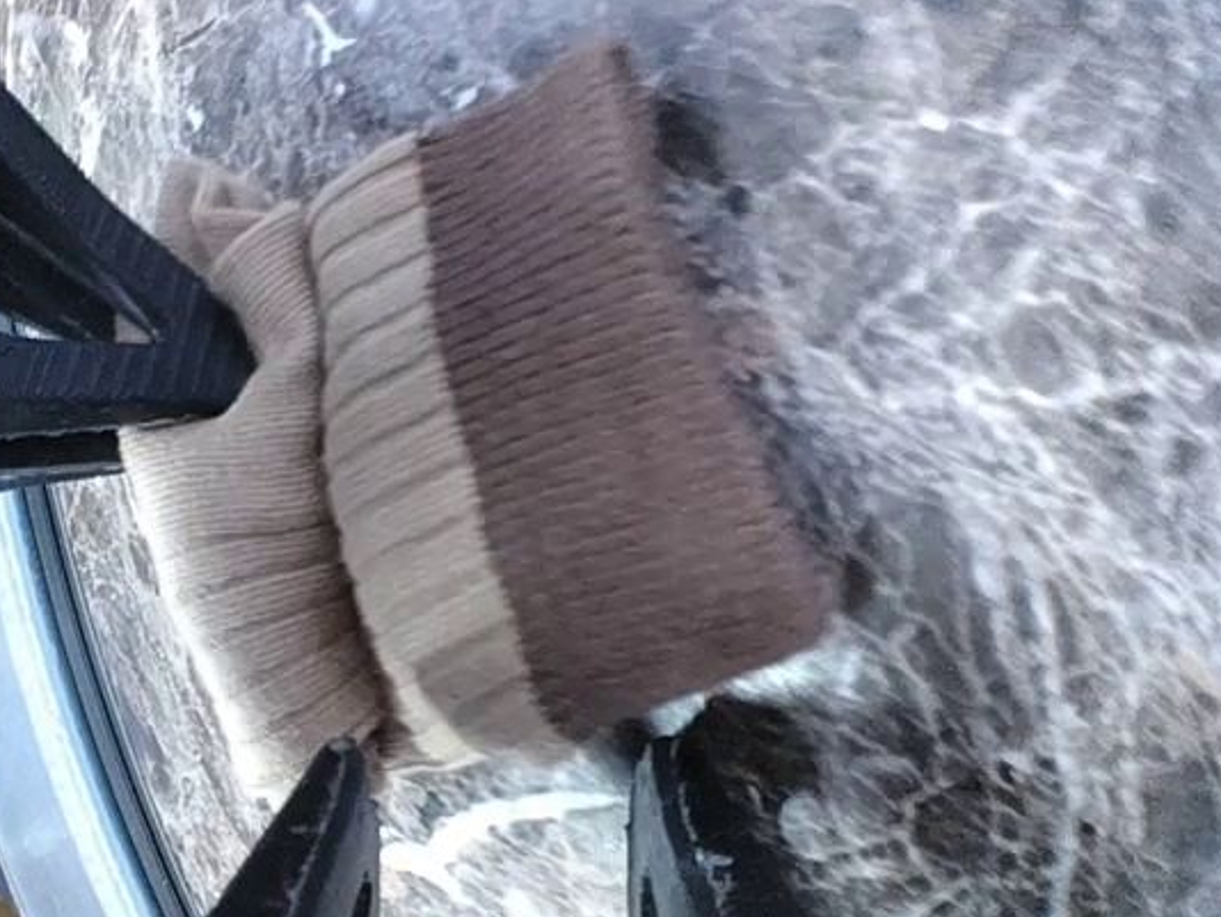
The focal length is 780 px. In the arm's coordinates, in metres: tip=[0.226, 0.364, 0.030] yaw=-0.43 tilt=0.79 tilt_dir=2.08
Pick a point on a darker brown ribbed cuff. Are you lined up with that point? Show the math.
Darker brown ribbed cuff: at (661, 575)
Going straight down, the gripper lands at: (557, 757)
Offset right in the image ~ 0.011 m
Offset up in the image ~ 0.022 m
Image right, in the arm's axes = (cos(yaw), sin(yaw)) = (cos(-0.43), sin(-0.43)) = (0.909, -0.417)
Image up, in the arm's axes = (-sin(yaw), cos(yaw)) = (0.417, 0.909)
Move = offset right * image right + offset up * image up = 0.011 * (0.909, -0.417) + 0.022 * (0.417, 0.909) = (0.019, 0.015) m
Target = tip + move = (0.226, 0.364) + (0.019, 0.015) = (0.245, 0.379) m
Distance to move = sqrt(0.019**2 + 0.015**2) = 0.024 m
Lined up (within 0.02 m)? 0.024 >= 0.02, so no
